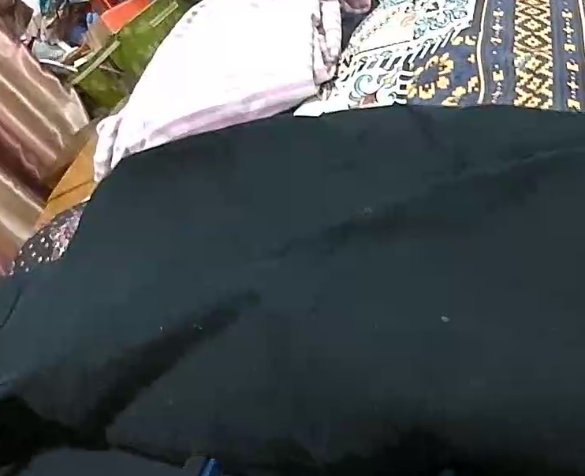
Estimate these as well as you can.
From this vantage point, how far off is the spot at pixel column 504, row 368? Report lengths in mm. Format: JSON
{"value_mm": 97}
In three-dimensional space, how far apart are the spot at pixel column 482, row 448 and the spot at pixel column 521, row 327? Report lengths in mm. Format: JSON
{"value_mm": 30}
Determine whether the spot at pixel column 317, row 342 is positioned farther from the camera than the spot at pixel column 214, row 320. Format: JSON
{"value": false}
